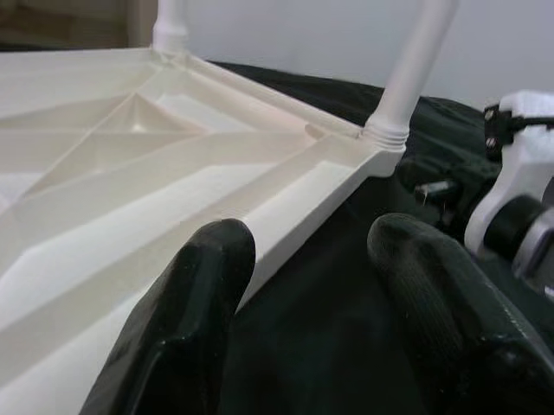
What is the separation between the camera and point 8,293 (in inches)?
6.62

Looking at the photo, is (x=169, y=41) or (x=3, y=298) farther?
(x=169, y=41)

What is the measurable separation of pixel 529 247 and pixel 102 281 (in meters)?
0.24

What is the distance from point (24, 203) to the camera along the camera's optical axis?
183 millimetres

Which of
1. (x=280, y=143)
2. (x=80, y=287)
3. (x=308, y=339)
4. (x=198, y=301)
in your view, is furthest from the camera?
(x=280, y=143)

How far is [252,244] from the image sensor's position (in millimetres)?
96

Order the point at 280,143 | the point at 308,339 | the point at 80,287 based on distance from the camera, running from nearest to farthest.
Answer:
the point at 80,287
the point at 308,339
the point at 280,143

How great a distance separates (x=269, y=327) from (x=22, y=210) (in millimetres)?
149

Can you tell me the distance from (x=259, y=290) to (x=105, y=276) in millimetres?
97

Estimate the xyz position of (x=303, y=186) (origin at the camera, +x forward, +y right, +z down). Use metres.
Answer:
(0.310, 0.021, -0.018)

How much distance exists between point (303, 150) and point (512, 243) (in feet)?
0.57

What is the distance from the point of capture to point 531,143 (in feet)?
0.71

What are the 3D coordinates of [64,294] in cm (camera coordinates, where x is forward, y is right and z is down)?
(14.9, -9.2, 3.8)

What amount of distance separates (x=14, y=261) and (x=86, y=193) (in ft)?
0.17

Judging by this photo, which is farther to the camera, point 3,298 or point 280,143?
point 280,143

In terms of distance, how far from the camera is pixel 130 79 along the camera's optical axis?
38.9 cm

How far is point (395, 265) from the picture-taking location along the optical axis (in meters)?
0.08

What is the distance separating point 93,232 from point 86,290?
2.60 inches

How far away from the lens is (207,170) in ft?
0.96

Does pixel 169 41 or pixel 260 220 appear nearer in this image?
pixel 260 220

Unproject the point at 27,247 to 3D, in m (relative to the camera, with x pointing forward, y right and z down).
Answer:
(0.190, -0.137, 0.023)

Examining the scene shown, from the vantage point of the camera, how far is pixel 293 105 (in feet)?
1.29

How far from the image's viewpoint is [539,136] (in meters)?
0.22
